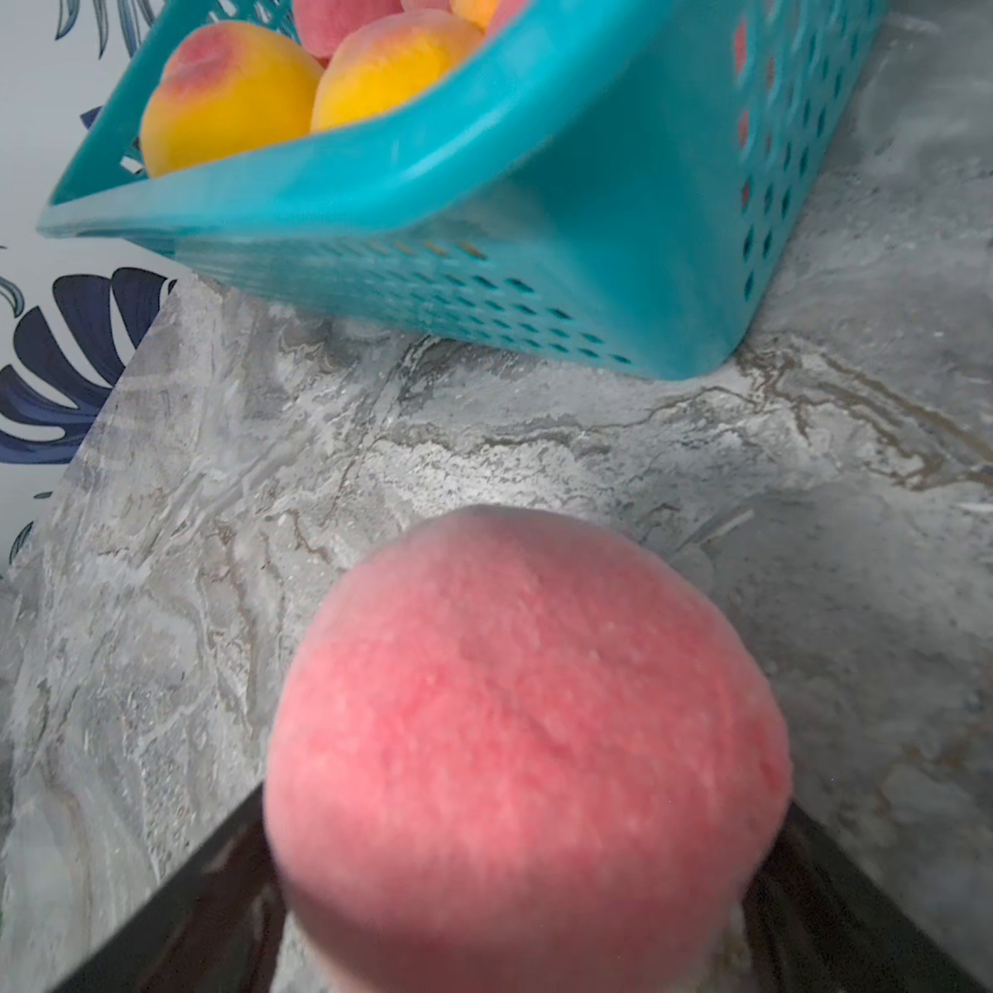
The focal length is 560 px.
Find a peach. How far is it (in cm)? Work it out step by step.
Position in the image: (232, 98)
Edges: (145, 111), (317, 64)
Size in the image = √((317 - 145)² + (111 - 64)²) = 178 px
True size ≈ 6.3 cm
Depth = focal length · true size / size in the image = 560 · 6.3 / 178 = 19.8 cm
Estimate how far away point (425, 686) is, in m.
0.070
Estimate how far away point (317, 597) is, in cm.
21.0
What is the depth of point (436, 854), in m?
0.062
